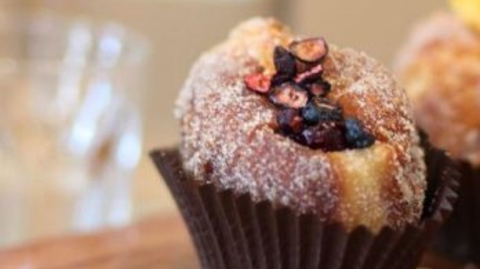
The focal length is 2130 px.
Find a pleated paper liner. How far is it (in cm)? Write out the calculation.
Location: (302, 247)
Endpoints: (192, 236), (421, 255)
Span in pixels = √((421 - 192)² + (255 - 236)²) = 230 px
Physical span ≈ 5.6 cm
Depth = focal length × physical span / span in pixels = 2130 × 5.6 / 230 = 51.9 cm
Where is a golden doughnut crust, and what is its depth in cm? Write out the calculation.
Location: (286, 162)
Endpoints: (184, 87), (424, 184)
Span in pixels = √((424 - 184)² + (184 - 87)²) = 259 px
Physical span ≈ 6.2 cm
Depth = focal length × physical span / span in pixels = 2130 × 6.2 / 259 = 51.0 cm
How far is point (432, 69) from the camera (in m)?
0.593
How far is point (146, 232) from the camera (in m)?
0.592
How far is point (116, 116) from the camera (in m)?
0.675
